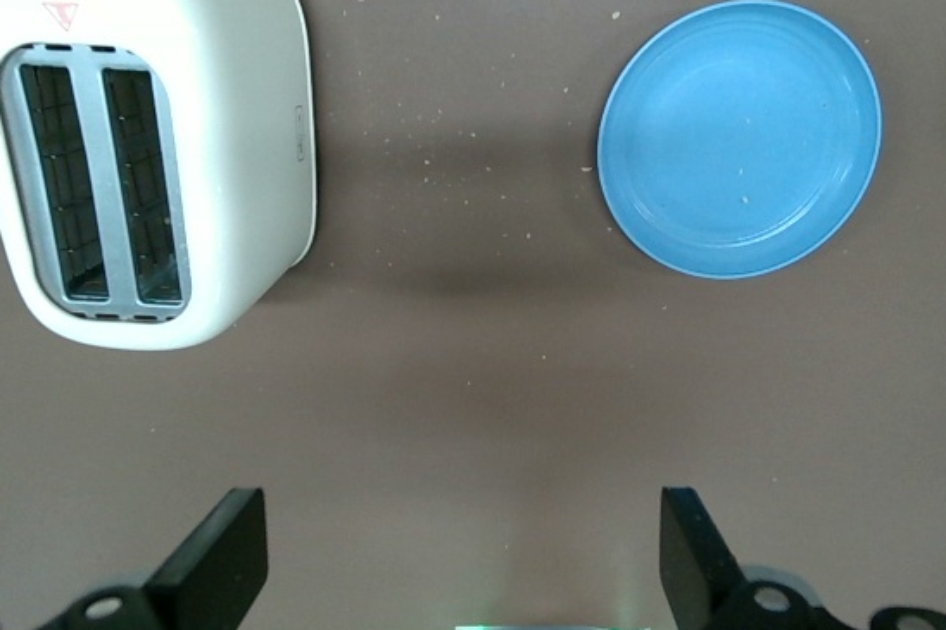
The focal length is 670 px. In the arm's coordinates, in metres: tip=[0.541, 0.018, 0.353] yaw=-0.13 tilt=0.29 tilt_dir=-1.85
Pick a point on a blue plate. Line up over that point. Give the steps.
Blue plate: at (741, 130)
Spot straight below the gripper: (513, 156)
Error right in the image ~ 0.166 m
Error up in the image ~ 0.018 m
Image right, in the arm's axes = (cos(yaw), sin(yaw)) = (cos(-0.13), sin(-0.13)) = (0.992, -0.130)
Image up, in the arm's axes = (-sin(yaw), cos(yaw)) = (0.130, 0.992)
Move = error right * image right + error up * image up = 0.166 * (0.992, -0.130) + 0.018 * (0.130, 0.992) = (0.167, -0.004) m
New position = tip + move = (0.541, 0.018) + (0.167, -0.004) = (0.708, 0.014) m
Distance to move = sqrt(0.167**2 + (-0.004)**2) = 0.167 m
Lined up before moving (within 0.02 m)? 0.167 >= 0.02, so no
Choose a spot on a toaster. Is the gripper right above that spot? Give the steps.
Toaster: at (135, 68)
Spot straight below the gripper: (513, 156)
Error right in the image ~ -0.180 m
Error up in the image ~ 0.086 m
Image right, in the arm's axes = (cos(yaw), sin(yaw)) = (cos(-0.13), sin(-0.13)) = (0.992, -0.130)
Image up, in the arm's axes = (-sin(yaw), cos(yaw)) = (0.130, 0.992)
Move = error right * image right + error up * image up = -0.180 * (0.992, -0.130) + 0.086 * (0.130, 0.992) = (-0.167, 0.109) m
New position = tip + move = (0.541, 0.018) + (-0.167, 0.109) = (0.374, 0.127) m
Distance to move = sqrt((-0.167)**2 + 0.109**2) = 0.199 m
Lined up (within 0.02 m)? 0.199 >= 0.02, so no
